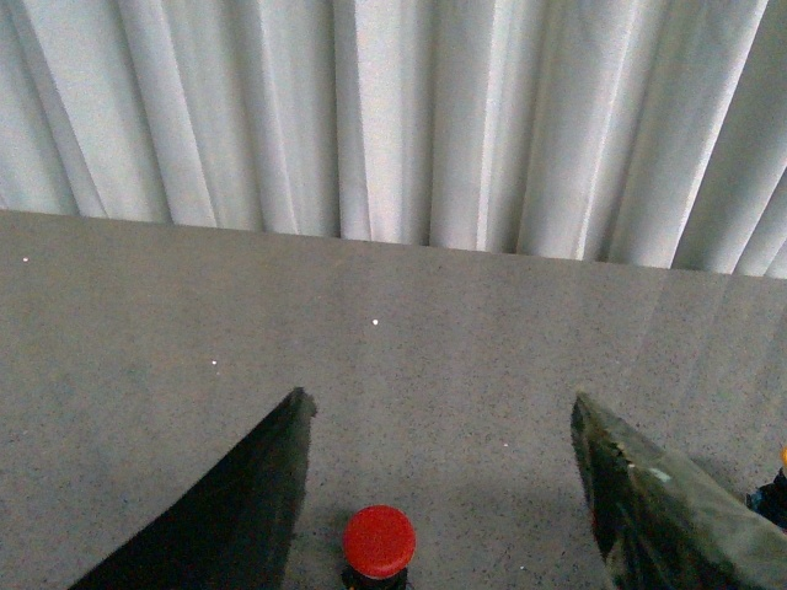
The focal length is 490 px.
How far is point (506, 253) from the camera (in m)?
0.732
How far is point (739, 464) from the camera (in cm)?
38.1
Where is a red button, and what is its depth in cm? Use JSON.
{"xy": [378, 542], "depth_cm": 25.4}
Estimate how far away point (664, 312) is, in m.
0.571
